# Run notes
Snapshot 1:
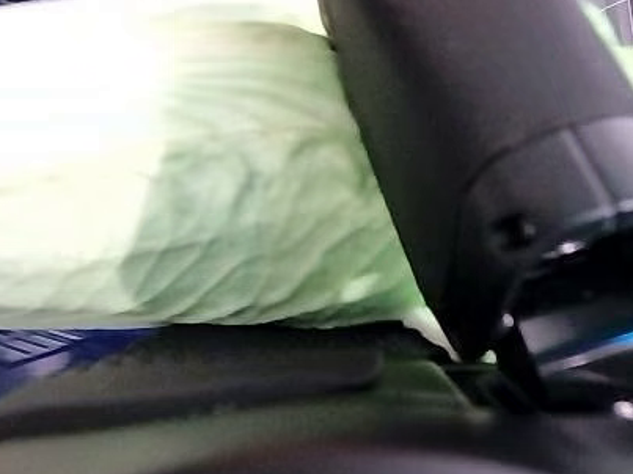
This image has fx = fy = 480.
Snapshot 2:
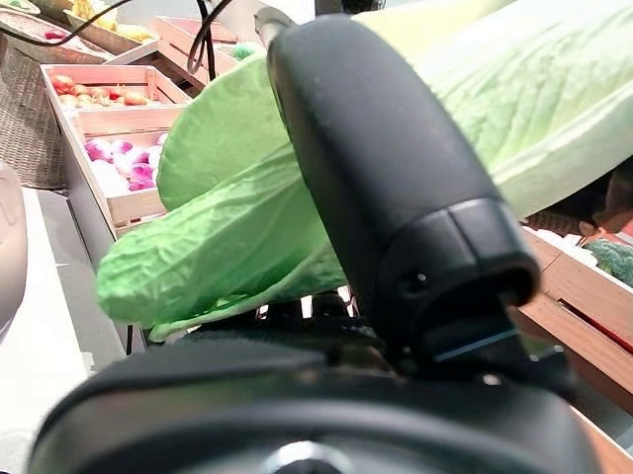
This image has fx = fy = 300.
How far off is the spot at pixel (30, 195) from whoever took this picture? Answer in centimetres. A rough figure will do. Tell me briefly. Maybe 112 cm.
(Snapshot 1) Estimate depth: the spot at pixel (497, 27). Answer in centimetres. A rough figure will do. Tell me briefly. Around 5 cm.
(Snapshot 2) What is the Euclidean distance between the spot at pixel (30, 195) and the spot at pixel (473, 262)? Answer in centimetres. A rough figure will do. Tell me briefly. 154 cm or so.
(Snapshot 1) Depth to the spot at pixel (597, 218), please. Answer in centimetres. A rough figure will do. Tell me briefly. Roughly 5 cm from the viewpoint.
